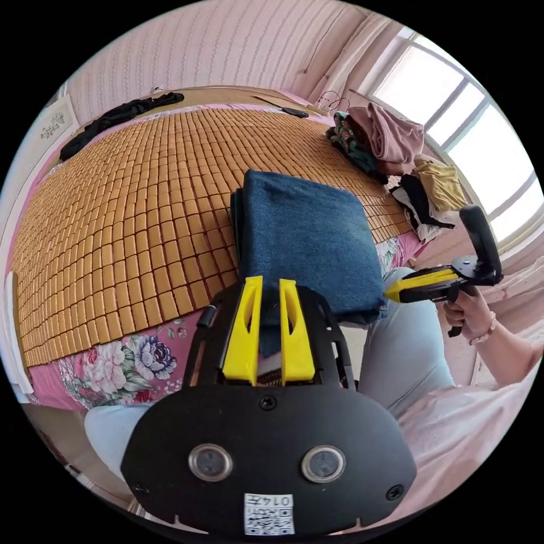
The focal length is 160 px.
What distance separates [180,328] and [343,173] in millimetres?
805

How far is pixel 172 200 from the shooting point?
313mm

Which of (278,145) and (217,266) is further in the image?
(278,145)

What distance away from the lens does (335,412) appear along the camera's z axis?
1.65 inches

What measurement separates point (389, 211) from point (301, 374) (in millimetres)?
831

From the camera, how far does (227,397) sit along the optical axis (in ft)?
0.15

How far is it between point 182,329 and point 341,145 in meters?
1.07

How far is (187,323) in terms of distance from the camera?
24.8 centimetres

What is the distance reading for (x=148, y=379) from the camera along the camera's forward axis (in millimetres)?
194

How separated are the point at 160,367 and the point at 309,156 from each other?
0.83m

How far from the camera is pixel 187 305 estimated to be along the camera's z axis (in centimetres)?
25.5

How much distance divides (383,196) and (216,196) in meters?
0.79

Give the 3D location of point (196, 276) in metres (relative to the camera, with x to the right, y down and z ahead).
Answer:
(-0.145, -0.002, 0.278)

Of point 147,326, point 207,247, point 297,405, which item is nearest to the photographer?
point 297,405

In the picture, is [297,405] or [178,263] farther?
[178,263]

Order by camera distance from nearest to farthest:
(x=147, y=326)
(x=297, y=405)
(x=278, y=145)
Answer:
(x=297, y=405) < (x=147, y=326) < (x=278, y=145)

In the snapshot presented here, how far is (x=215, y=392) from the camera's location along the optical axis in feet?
0.16

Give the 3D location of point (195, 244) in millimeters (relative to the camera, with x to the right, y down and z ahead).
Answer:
(-161, -67, 297)

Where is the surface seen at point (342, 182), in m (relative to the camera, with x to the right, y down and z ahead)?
(0.274, -0.387, 0.548)

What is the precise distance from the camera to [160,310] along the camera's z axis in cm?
23.7

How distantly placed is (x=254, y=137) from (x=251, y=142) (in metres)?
0.05

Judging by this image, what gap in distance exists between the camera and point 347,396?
0.05 m

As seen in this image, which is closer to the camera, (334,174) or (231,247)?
(231,247)
